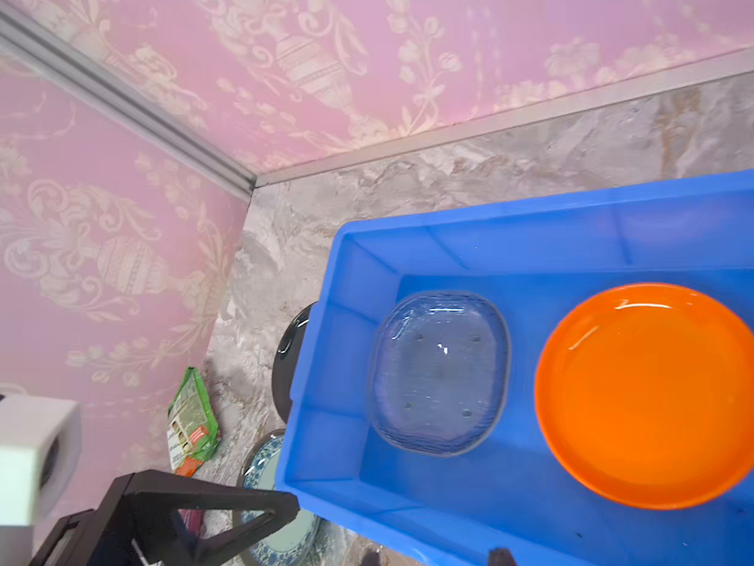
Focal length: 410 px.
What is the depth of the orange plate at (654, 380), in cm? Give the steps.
True size ≈ 14.7 cm
Edge pixels: (654, 283), (654, 508)
Size in pixels = 508 − 283 = 225 px
Distance from the camera = focal length × true size ÷ size in pixels = 410 × 14.7 ÷ 225 = 26.8 cm
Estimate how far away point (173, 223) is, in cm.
68.1
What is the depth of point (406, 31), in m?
0.41
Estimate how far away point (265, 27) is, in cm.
44.0
